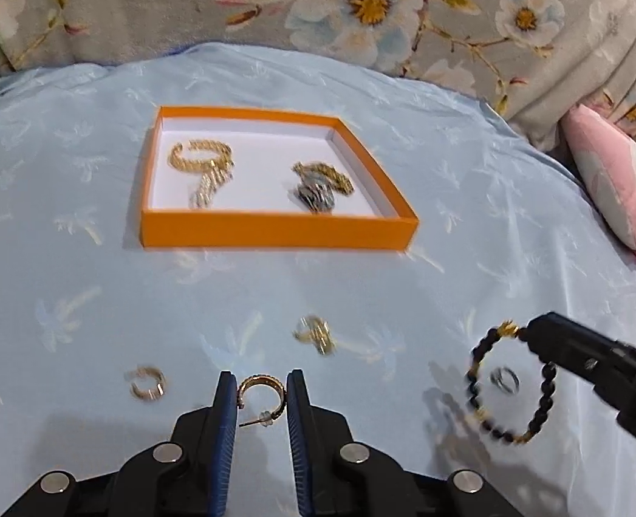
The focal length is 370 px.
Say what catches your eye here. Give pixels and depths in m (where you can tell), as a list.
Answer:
- orange box (277, 232): 0.259 m
- gold hoop earring (260, 386)

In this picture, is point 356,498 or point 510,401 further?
point 510,401

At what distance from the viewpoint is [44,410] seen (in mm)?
134

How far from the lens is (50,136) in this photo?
321 mm

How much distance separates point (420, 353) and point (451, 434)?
0.06m

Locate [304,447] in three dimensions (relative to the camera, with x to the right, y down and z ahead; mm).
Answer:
(-2, 45, 82)

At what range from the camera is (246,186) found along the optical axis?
0.33 m

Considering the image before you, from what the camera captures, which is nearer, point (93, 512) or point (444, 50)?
point (93, 512)

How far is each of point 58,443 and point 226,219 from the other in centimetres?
16.9

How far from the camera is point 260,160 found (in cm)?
36.7

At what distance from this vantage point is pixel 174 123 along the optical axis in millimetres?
372

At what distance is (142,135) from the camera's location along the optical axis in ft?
1.17

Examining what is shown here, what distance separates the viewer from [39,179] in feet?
0.87

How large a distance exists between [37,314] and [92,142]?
234 millimetres

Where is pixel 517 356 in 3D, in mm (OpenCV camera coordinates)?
(155, 70, 250)

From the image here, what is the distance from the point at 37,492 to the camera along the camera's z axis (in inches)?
1.94

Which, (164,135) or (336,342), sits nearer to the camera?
(336,342)

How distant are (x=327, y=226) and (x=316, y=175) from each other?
0.233 ft
